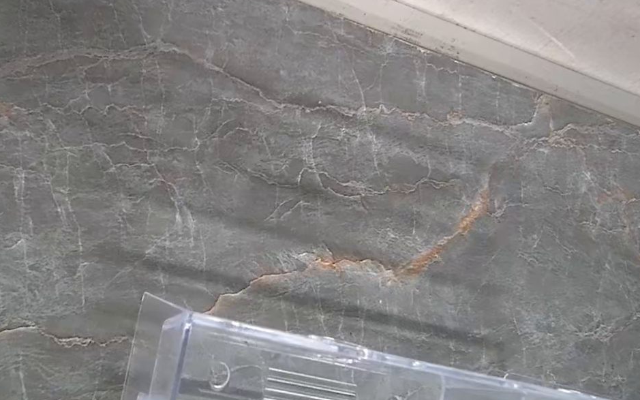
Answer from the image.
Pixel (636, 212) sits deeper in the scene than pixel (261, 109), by 10.9 cm.
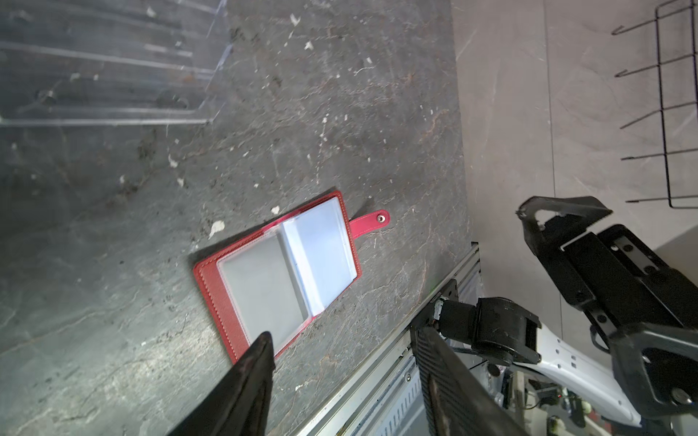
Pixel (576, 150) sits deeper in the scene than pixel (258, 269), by 34.0 cm.
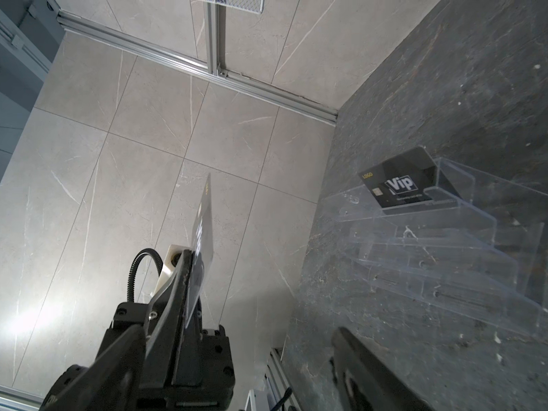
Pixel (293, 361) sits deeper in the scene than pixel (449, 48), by 17.4 cm.
